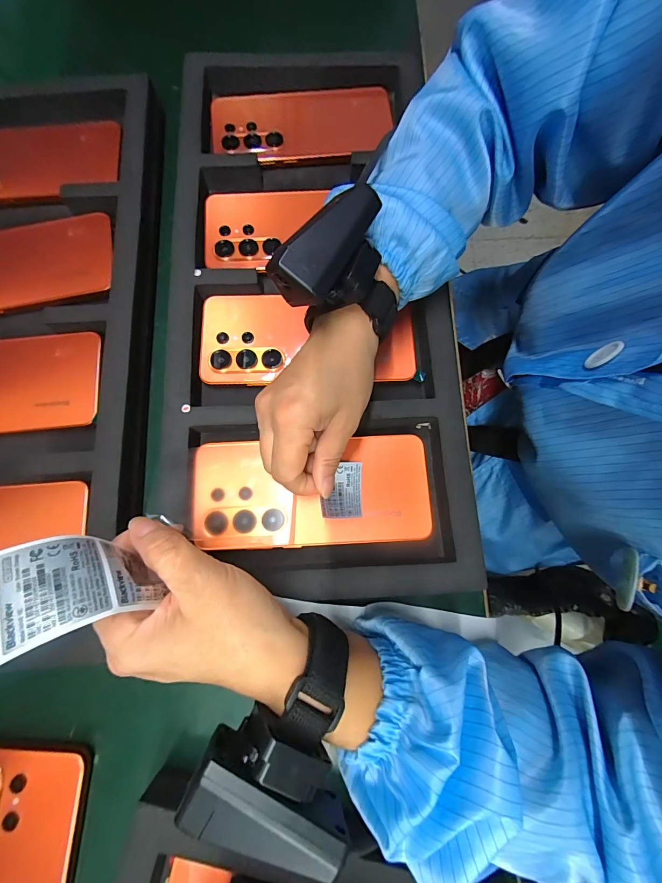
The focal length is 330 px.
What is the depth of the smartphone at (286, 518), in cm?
24.4
